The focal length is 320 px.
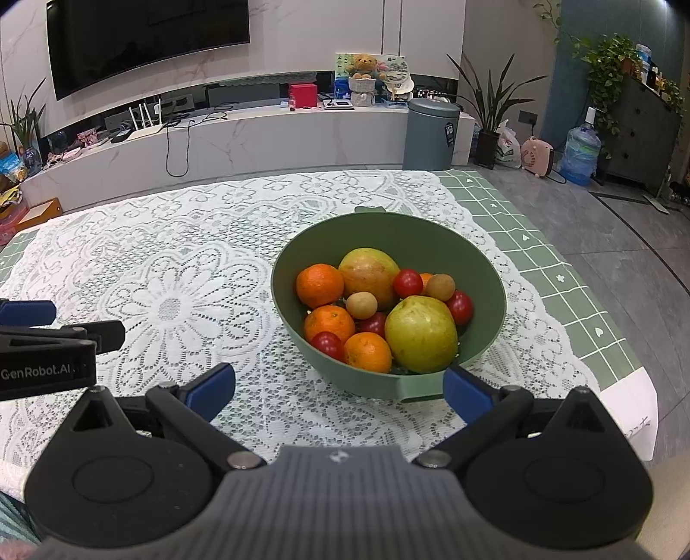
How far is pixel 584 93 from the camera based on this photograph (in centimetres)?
153.8

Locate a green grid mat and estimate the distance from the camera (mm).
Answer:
[552, 267], 397 mm

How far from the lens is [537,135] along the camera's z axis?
1.828 m

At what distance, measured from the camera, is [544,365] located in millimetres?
284

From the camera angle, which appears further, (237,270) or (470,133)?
(470,133)

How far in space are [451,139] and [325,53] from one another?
2.680 feet

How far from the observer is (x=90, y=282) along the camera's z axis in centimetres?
36.9

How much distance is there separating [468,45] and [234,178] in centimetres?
155.4

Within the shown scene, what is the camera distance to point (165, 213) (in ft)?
1.638

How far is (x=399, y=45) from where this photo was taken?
1.382m

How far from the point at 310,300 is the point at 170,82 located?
176.6cm

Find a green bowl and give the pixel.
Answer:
(483, 345)

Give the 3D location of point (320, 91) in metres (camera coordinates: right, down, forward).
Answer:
(-0.112, -1.116, 1.572)

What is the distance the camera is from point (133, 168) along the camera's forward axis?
1368 millimetres

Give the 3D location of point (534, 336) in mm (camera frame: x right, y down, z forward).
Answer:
(217, 52, 312)

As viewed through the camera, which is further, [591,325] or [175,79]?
[175,79]

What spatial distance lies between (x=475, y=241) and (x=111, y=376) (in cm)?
49.4

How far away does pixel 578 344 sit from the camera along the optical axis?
30.1cm

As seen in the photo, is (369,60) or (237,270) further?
(369,60)
